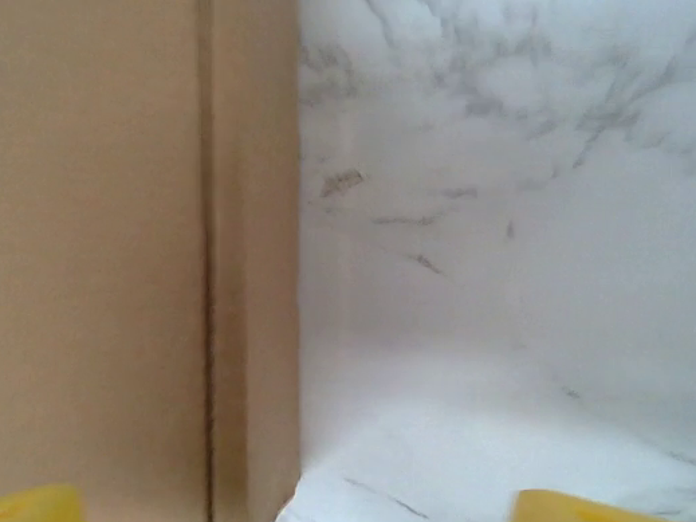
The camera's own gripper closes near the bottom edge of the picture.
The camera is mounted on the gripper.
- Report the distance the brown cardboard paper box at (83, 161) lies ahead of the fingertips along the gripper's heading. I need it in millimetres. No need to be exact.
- Projected onto the approach axis, the distance from the fingertips to the brown cardboard paper box at (83, 161) comes to 52 mm.
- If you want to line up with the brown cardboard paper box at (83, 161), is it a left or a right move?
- Relative to the end effector, the brown cardboard paper box at (83, 161) falls on the left.
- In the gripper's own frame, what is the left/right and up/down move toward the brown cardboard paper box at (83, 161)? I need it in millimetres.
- The alignment correction needed for the brown cardboard paper box at (83, 161) in the gripper's own frame is 49 mm to the left and 53 mm up.
